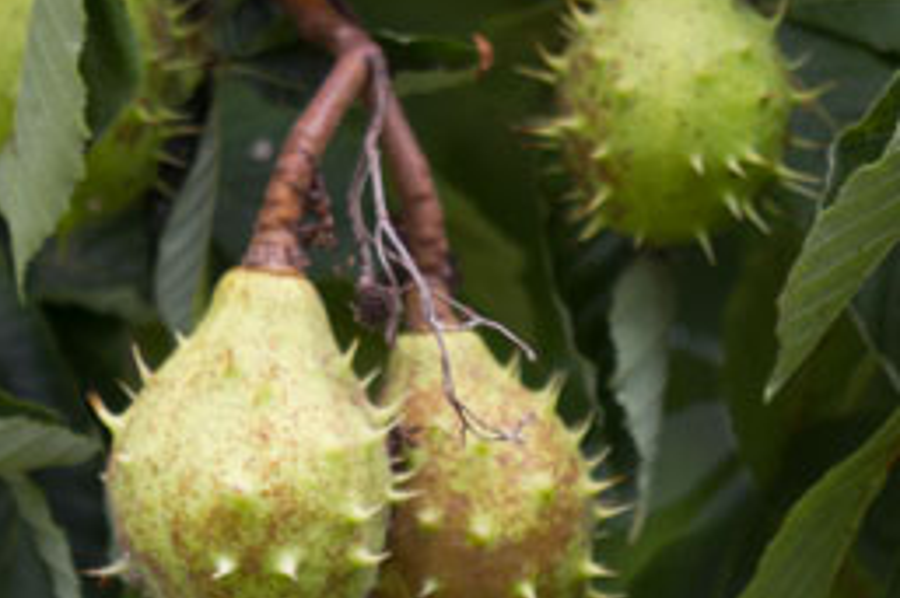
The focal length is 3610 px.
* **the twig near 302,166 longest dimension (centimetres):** 3.8
